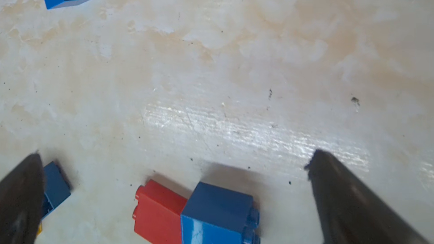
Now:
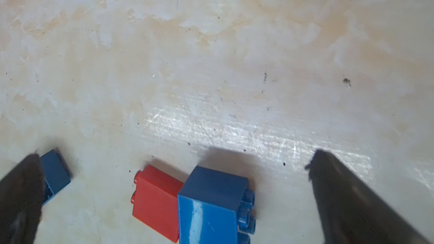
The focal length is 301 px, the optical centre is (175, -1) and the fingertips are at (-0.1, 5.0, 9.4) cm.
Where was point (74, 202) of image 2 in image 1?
[75, 214]
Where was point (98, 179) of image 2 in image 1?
[98, 192]
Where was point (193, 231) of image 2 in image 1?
out of view
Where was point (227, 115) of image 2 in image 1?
[231, 132]
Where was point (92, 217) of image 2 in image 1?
[93, 230]
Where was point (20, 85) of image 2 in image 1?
[18, 95]
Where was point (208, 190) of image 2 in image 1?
[212, 207]
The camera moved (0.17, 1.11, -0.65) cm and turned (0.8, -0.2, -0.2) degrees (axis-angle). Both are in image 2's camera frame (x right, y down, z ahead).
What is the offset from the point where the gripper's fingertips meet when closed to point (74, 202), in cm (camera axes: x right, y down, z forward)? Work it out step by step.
Match in image 1: (75, 214)
Lens distortion: small
Without the rotation = (75, 214) rotated by (-0.8, 0.2, 0.2) degrees = (74, 220)
Parallax in y = 220 - 202 = 18 px
Pixels from centre = 220 - (-1) = 221 px
Depth = (focal length × move down - pixels from centre × move ahead) / parallax = (301 × 1.11 - 221 × (-0.65)) / 18 = (334.11 - (-143.65)) / 18 = 477.76 / 18 = 26.5 cm
Right of the camera ≈ -9.0 cm
Down from the camera ≈ 16.8 cm
From the fingertips = (right, down, depth) - fingertips = (-9.0, 16.8, 26.5) - (-0.1, 5.0, 9.4) = (-8.9, 11.8, 17.1) cm
Would the fingertips close on that exact spot? no
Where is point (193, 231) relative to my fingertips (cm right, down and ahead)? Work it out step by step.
Match in image 1: out of view, so can't triangulate
Depth ≈ 18.7 cm
Right of the camera ≈ 1.1 cm
Down from the camera ≈ 13.6 cm
From the fingertips = (right, down, depth) - fingertips = (1.1, 13.6, 18.7) - (-0.1, 5.0, 9.4) = (1.2, 8.6, 9.3) cm
Would the fingertips close on that exact spot? no
